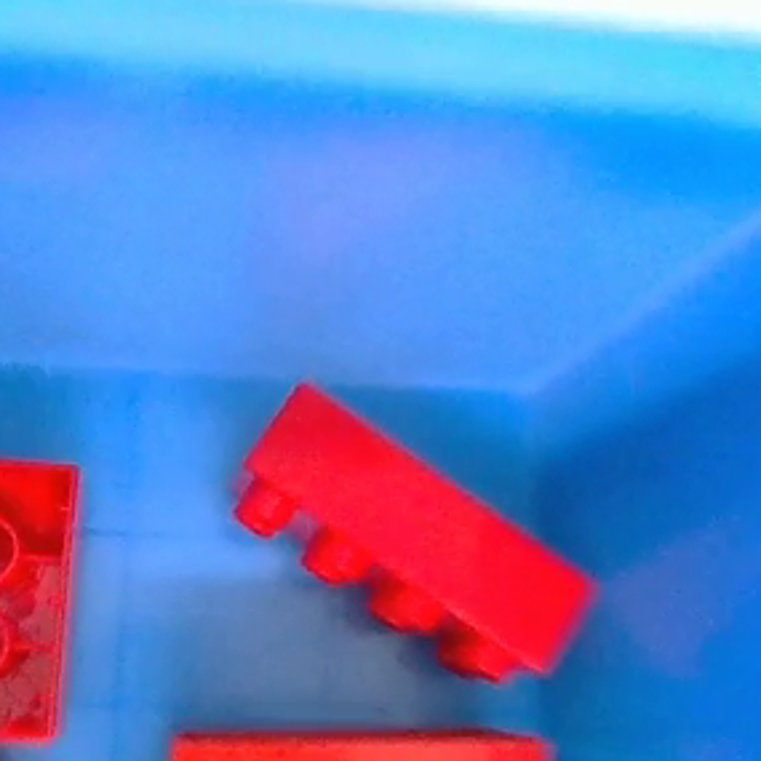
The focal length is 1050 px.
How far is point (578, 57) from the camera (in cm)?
11.6
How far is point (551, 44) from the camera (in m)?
0.117
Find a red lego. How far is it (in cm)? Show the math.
Position in the image: (460, 572)
Endpoints: (261, 442), (558, 650)
Apparent size = sqrt((558 - 261)^2 + (650 - 442)^2) = 363 px
Real size: about 6.3 cm
Depth = focal length * real size / apparent size = 1050 * 6.3 / 363 = 18.2 cm
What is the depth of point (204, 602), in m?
0.205
